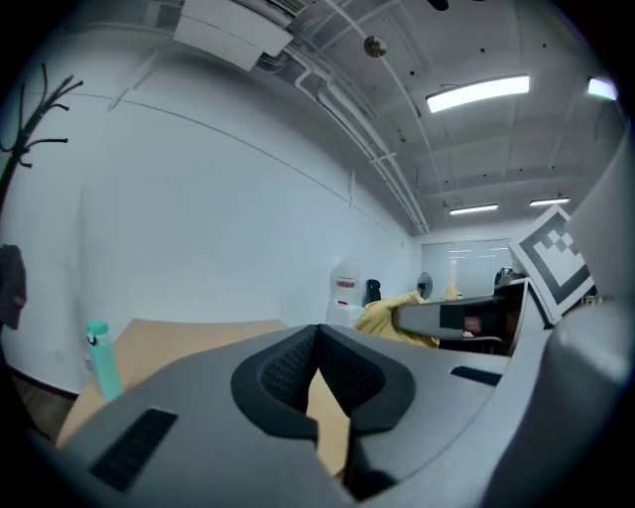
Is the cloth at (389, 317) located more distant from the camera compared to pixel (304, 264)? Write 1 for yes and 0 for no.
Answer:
0
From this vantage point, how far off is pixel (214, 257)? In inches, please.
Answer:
Roughly 37.0 in from the viewpoint.
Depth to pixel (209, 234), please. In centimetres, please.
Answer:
Its depth is about 92.4 cm.
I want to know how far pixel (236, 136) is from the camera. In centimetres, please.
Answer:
About 104.4 cm.
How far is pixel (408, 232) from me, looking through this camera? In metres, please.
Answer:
4.106 m from the camera.
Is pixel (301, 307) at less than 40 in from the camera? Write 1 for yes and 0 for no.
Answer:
0
